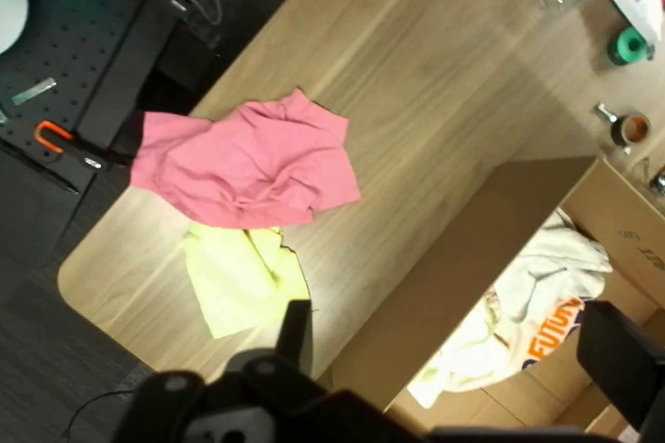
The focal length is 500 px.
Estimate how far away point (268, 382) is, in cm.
11.0
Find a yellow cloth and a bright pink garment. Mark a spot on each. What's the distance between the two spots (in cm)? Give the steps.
Yellow cloth: pixel (244, 270), depth ≈ 71.5 cm
Bright pink garment: pixel (250, 169), depth ≈ 70.4 cm
Offset in the image plane ≈ 14.3 cm
Depth offset = 71.5 - 70.4 = 1.1 cm
Distance = sqrt(offset in the image plane^2 + depth offset^2) = sqrt(14.3^2 + 1.1^2) = 14.3 cm
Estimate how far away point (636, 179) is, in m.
0.787
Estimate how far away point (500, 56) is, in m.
0.740
